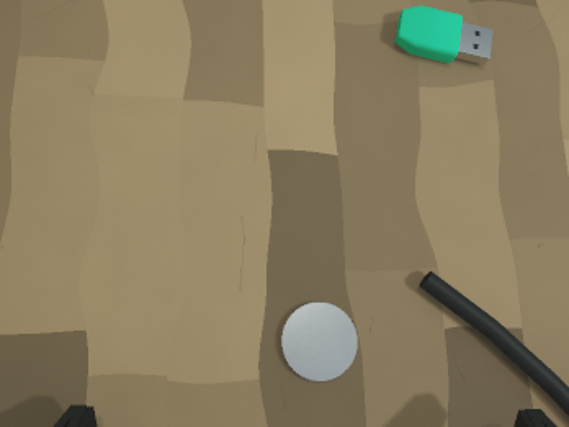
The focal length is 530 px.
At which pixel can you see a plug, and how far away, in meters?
(442, 36), 0.181 meters

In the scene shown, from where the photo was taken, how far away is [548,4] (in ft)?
0.651

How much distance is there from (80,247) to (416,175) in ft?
0.356

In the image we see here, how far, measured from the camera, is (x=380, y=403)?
6.17 inches

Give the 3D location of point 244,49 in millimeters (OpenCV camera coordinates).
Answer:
(-14, -56, 180)

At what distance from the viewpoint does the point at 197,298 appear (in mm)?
158

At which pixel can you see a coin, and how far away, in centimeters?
(319, 341), 15.7 centimeters

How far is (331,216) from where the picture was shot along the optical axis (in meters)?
0.169

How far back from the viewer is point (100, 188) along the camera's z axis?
0.163 m

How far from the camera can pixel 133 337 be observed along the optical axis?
0.504ft

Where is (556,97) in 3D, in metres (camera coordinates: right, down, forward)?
(0.097, -0.041, 0.189)

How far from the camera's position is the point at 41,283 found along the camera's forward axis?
154mm

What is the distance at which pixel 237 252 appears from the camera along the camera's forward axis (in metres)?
0.163
